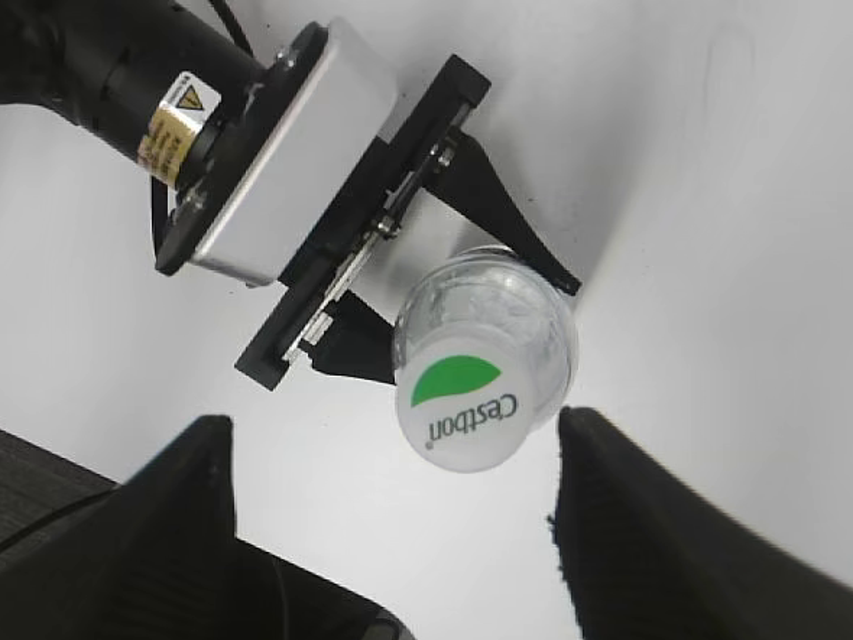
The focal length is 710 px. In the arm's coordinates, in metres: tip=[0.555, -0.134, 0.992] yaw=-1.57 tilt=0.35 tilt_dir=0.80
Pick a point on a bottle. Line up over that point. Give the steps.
Bottle: pixel (483, 340)
Spot straight below the gripper: (431, 411)
Error right in the image ~ 0.010 m
Error up in the image ~ 0.015 m
Image right, in the arm's axes = (cos(yaw), sin(yaw)) = (cos(-1.57), sin(-1.57)) = (0.001, -1.000)
Image up, in the arm's axes = (-sin(yaw), cos(yaw)) = (1.000, 0.001)
Move = error right * image right + error up * image up = 0.010 * (0.001, -1.000) + 0.015 * (1.000, 0.001) = (0.015, -0.010) m
New position = tip + move = (0.555, -0.134) + (0.015, -0.010) = (0.570, -0.144) m
Distance to move = sqrt(0.015**2 + (-0.010)**2) = 0.018 m
Lined up before the move (within 0.02 m)? 0.018 < 0.02, so yes
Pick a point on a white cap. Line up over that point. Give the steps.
White cap: pixel (464, 390)
Spot straight below the gripper: (431, 411)
Error right in the image ~ 0.007 m
Error up in the image ~ 0.005 m
Image right, in the arm's axes = (cos(yaw), sin(yaw)) = (cos(-1.57), sin(-1.57)) = (0.001, -1.000)
Image up, in the arm's axes = (-sin(yaw), cos(yaw)) = (1.000, 0.001)
Move = error right * image right + error up * image up = 0.007 * (0.001, -1.000) + 0.005 * (1.000, 0.001) = (0.005, -0.007) m
New position = tip + move = (0.555, -0.134) + (0.005, -0.007) = (0.560, -0.141) m
Distance to move = sqrt(0.005**2 + (-0.007)**2) = 0.009 m
Lined up before the move (within 0.02 m)? 0.009 < 0.02, so yes
